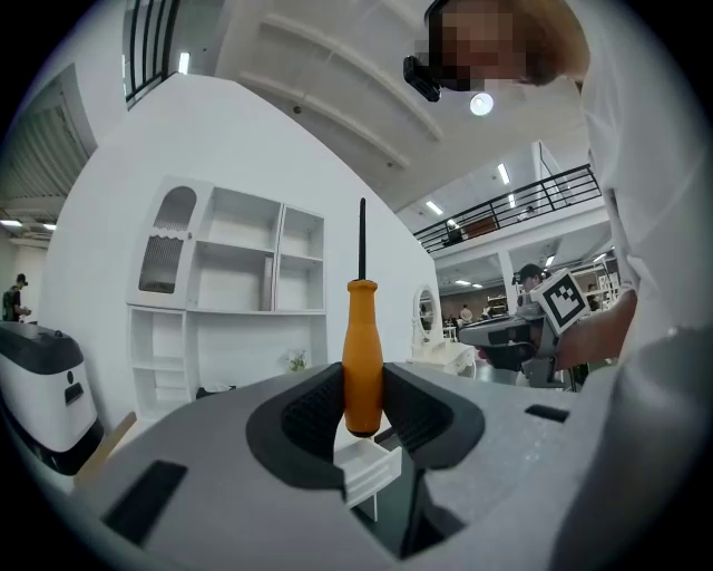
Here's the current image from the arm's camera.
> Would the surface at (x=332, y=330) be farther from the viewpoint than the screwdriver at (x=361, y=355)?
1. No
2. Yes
2
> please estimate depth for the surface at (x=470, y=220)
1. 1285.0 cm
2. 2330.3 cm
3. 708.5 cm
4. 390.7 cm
4
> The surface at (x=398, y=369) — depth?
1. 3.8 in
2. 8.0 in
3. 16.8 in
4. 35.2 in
1
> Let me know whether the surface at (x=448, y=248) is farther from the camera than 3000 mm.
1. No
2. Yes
2
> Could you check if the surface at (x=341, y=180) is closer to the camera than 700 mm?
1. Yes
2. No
2
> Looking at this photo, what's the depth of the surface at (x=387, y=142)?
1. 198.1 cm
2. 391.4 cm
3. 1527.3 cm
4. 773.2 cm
2
